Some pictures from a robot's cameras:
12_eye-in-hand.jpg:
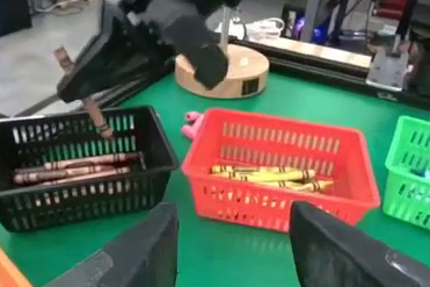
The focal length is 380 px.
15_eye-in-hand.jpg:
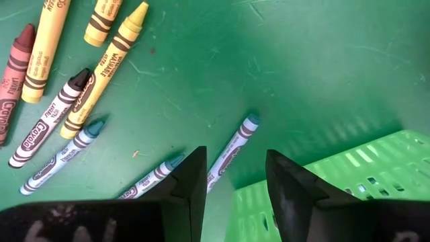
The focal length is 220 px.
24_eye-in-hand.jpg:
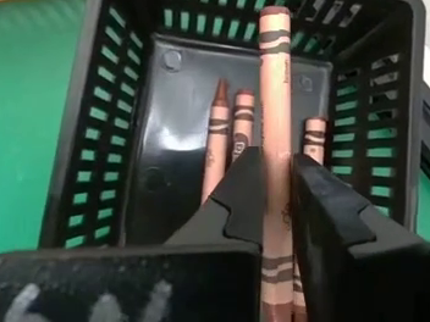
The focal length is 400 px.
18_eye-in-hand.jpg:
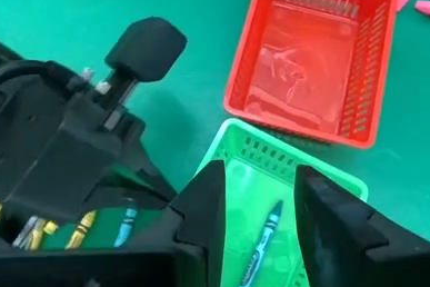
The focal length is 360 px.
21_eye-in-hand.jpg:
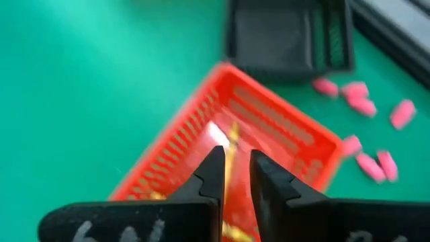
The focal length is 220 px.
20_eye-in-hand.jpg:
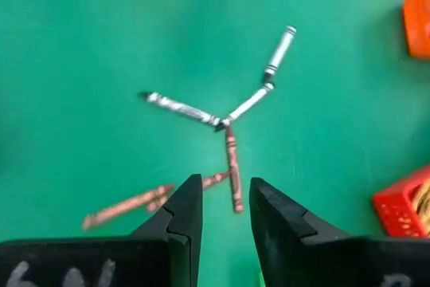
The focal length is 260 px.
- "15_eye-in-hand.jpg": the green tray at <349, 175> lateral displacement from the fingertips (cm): 6.9 to the right
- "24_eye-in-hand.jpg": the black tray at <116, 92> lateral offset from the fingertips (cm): 5.7 to the left
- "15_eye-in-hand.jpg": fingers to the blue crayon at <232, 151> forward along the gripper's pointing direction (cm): 2.8
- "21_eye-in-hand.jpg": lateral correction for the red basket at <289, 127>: right
